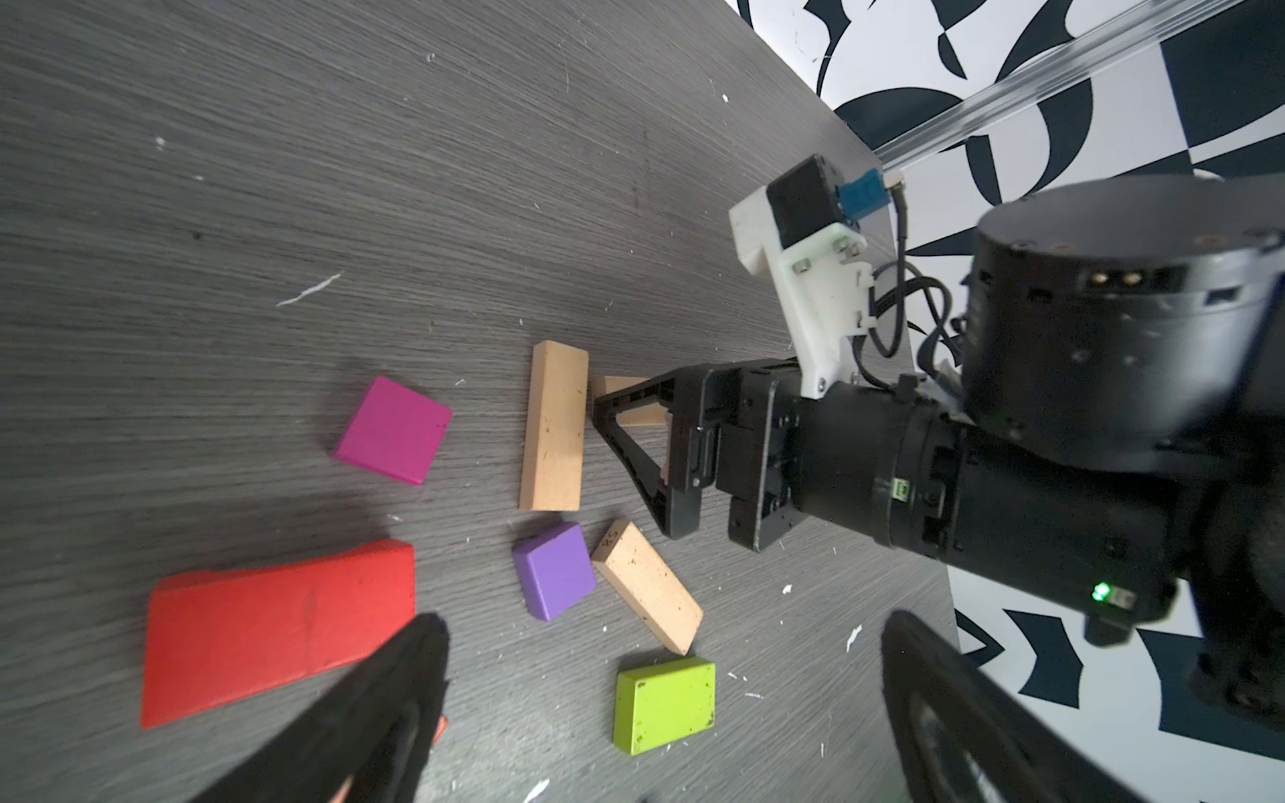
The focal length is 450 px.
What's the depth to the lime green block at (666,692), in mm? Return JSON.
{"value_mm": 231}
Range to the purple cube at (551,559), in mm? Return JSON.
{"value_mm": 200}
Which one is deeper in the image, the magenta cube at (395,433) or the red block at (247,631)? Return JSON.
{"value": "magenta cube"}
What width must the gripper clear to close on the red block at (247,631), in mm? Return JSON.
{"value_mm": 31}
